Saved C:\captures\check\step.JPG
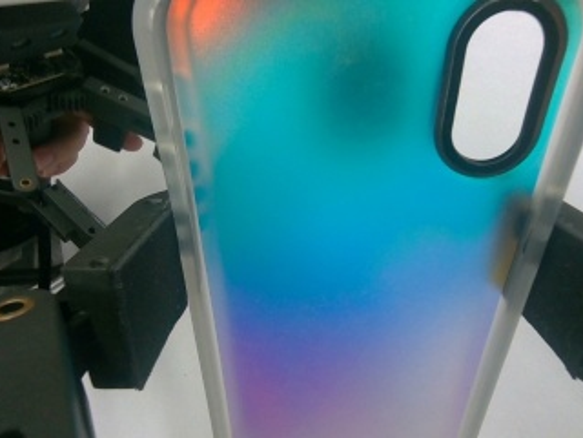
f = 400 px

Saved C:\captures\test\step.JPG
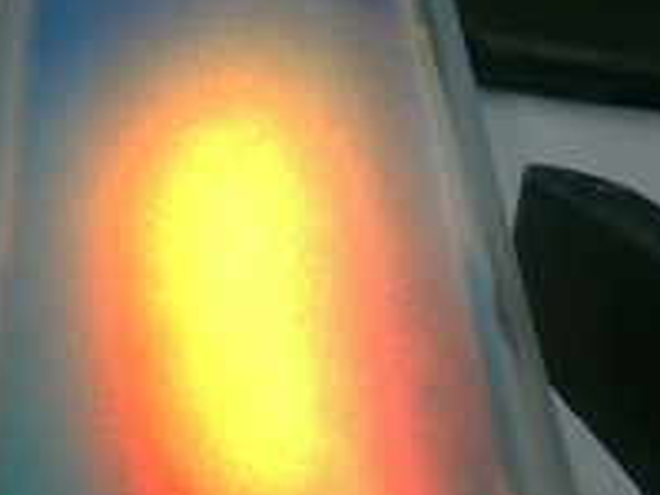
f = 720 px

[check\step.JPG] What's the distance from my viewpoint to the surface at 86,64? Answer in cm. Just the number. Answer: 22.9
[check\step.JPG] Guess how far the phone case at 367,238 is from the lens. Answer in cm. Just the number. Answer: 7.9
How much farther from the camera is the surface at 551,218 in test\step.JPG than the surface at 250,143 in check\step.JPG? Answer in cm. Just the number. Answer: 2.1
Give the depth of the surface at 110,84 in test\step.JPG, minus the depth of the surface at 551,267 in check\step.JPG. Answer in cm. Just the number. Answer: 2.0
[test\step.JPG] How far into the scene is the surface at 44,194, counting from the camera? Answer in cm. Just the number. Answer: 8.7
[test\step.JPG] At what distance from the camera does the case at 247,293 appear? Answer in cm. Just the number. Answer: 8.9
